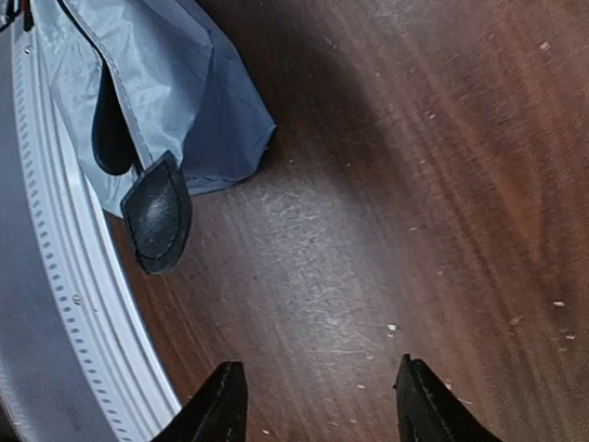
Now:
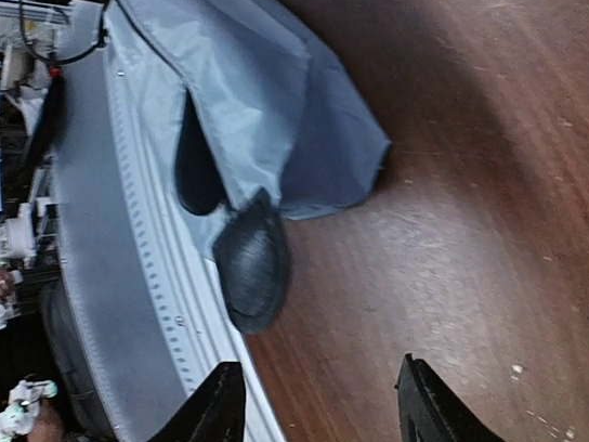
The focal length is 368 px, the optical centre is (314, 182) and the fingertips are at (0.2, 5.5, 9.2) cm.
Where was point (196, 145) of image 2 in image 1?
[112, 115]
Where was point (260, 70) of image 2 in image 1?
[171, 53]
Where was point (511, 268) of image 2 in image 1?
[380, 237]
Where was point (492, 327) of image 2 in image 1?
[366, 290]
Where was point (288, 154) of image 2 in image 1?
[191, 124]
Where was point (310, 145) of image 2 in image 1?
[208, 122]
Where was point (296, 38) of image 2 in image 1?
[202, 29]
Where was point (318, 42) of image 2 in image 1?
[221, 34]
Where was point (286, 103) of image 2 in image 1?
[191, 83]
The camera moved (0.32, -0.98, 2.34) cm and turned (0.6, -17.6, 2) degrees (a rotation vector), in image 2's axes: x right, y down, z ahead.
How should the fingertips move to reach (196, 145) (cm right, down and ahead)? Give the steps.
Match in image 1: (112, 115)
Lens distortion: too large to triangulate
Depth by eye ≈ 12.0 cm
Right of the camera ≈ -4.0 cm
Down from the camera ≈ -1.3 cm
Offset = (right, down, depth) − fingertips = (-4.0, -1.3, 12.0) − (0.2, 5.5, 9.2) = (-4.2, -6.8, 2.8) cm
Is that point where the fingertips would close? no
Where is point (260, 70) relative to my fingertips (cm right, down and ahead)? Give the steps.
Match in image 1: (171, 53)
Lens distortion: too large to triangulate
Depth by eye ≈ 11.9 cm
Right of the camera ≈ -1.8 cm
Down from the camera ≈ -3.8 cm
Offset = (right, down, depth) − fingertips = (-1.8, -3.8, 11.9) − (0.2, 5.5, 9.2) = (-2.0, -9.3, 2.7) cm
Is that point where the fingertips would close? no
